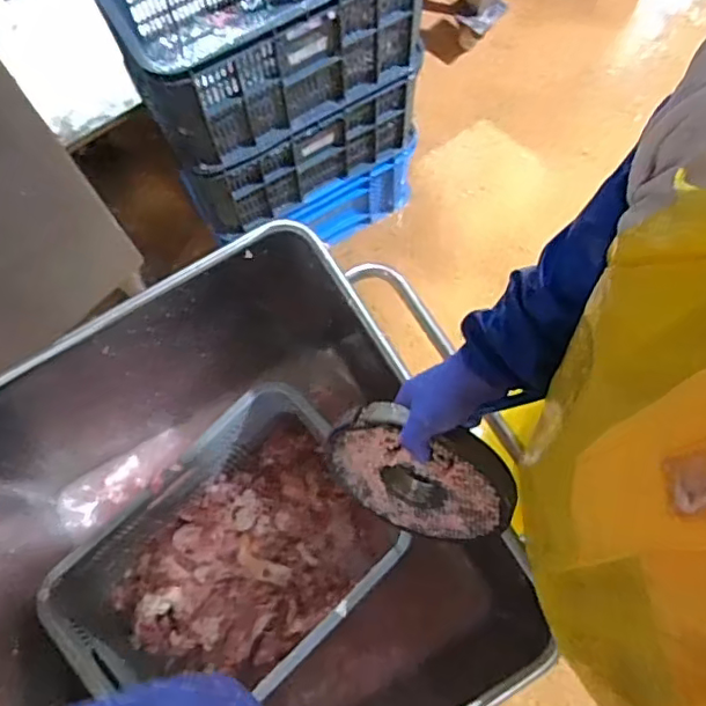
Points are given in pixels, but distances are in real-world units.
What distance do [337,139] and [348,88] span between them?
0.424ft

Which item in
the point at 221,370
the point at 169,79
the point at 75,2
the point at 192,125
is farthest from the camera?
the point at 75,2

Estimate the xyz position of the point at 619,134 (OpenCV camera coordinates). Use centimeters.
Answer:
(72.8, -59.5, 179.3)

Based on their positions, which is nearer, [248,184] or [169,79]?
[169,79]

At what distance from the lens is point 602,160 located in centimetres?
177.6

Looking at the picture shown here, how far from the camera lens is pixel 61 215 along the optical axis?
1170 millimetres

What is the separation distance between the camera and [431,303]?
1580mm

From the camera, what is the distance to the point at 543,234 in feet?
5.552

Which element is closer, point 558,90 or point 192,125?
point 192,125

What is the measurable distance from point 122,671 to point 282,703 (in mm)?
297

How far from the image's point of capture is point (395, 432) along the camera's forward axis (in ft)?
2.155

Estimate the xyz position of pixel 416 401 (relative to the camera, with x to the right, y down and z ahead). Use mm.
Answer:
(60, 46, 625)

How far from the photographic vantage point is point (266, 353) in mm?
1280

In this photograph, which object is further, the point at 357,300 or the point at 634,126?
the point at 634,126

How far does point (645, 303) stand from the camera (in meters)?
0.280

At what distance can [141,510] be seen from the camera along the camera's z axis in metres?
1.060

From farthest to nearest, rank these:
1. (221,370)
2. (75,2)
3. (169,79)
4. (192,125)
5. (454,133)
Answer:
(454,133) → (75,2) → (221,370) → (192,125) → (169,79)

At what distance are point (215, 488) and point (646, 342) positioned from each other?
3.471ft

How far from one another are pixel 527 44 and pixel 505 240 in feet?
2.083

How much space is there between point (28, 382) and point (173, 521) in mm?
399

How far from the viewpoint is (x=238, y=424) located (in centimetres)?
111.9

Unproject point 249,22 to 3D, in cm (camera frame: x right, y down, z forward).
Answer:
(-20.7, -66.2, 131.6)

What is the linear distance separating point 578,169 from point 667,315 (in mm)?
1646
